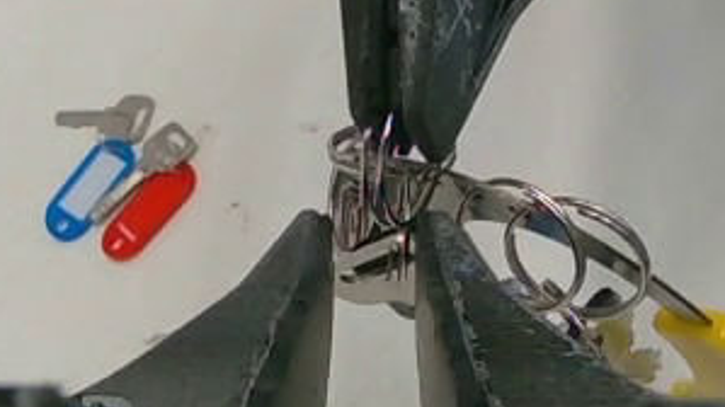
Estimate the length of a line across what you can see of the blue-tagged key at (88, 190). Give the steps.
Actual size ~ 4.9 cm
Opposite edges: (54, 236), (125, 141)
Size in the image = sqrt((125 - 54)**2 + (236 - 141)**2) = 119 px
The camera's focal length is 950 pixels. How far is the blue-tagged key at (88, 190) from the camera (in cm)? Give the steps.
Distance from the camera = focal length * actual size / size in the image = 950 * 4.9 / 119 = 39.1 cm
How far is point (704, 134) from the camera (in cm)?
32.2
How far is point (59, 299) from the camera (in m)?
0.38
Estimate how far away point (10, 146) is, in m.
0.43
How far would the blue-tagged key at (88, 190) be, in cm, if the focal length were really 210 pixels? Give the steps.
Distance from the camera = focal length * actual size / size in the image = 210 * 4.9 / 119 = 8.6 cm
